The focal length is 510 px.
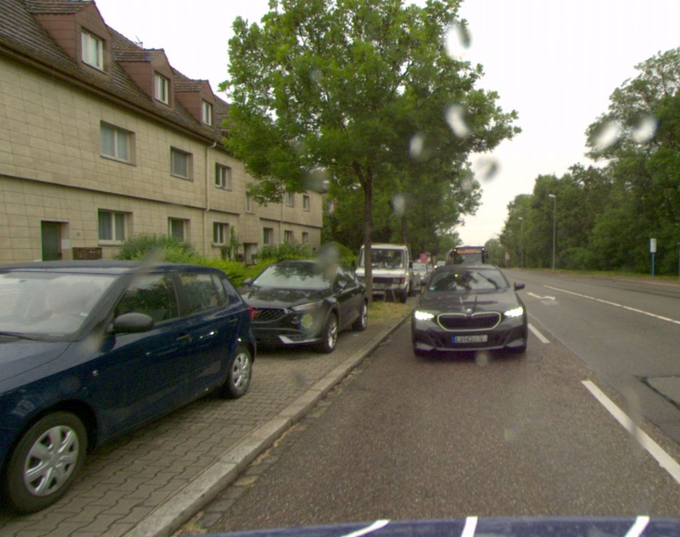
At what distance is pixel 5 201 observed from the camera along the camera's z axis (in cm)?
1451

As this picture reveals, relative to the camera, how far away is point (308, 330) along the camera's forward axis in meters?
7.97

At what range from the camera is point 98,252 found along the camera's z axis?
1742 centimetres

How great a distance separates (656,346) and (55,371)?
8498mm

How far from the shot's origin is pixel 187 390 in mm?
4984

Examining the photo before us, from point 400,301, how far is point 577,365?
13.0 meters

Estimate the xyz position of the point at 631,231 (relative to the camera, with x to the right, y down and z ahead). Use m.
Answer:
(26.90, -3.41, 41.56)

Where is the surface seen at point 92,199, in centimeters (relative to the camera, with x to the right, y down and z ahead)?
(-679, -203, 1727)

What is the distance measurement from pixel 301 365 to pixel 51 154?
10.8 metres

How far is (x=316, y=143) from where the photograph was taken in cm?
1269

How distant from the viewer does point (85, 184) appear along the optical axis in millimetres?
16780

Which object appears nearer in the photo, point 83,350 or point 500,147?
point 83,350

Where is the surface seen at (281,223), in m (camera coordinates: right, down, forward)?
(-3.00, -2.74, 32.82)

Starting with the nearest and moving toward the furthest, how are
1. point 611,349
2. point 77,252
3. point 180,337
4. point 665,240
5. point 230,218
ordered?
point 180,337
point 611,349
point 77,252
point 230,218
point 665,240

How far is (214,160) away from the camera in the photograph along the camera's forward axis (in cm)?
2424

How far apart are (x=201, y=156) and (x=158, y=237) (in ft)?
14.7

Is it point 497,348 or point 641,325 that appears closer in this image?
point 497,348

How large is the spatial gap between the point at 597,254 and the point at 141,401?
58.4 meters

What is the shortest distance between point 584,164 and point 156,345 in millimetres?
68169

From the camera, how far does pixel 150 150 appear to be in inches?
778

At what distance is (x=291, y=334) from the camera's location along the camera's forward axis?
313 inches

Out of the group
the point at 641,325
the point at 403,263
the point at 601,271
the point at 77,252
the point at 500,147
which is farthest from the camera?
the point at 601,271

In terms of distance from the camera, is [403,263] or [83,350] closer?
[83,350]
